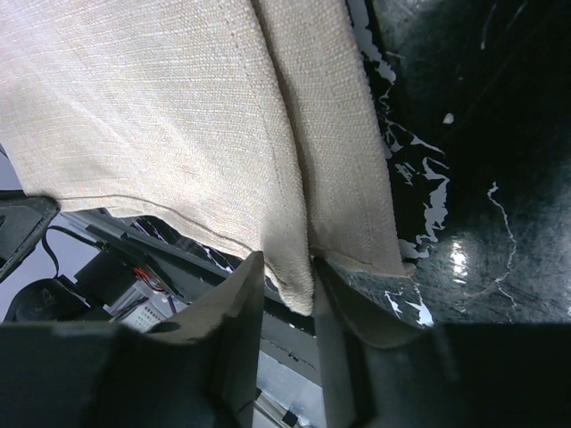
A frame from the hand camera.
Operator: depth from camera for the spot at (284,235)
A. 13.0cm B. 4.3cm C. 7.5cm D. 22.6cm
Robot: A. 13.0cm
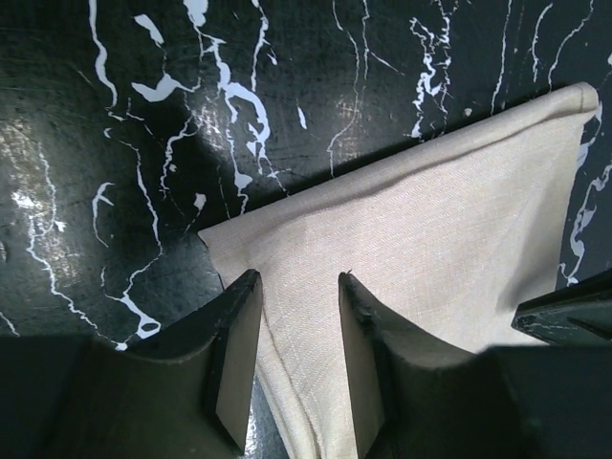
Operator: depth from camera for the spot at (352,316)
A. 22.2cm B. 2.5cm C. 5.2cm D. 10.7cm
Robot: D. 10.7cm
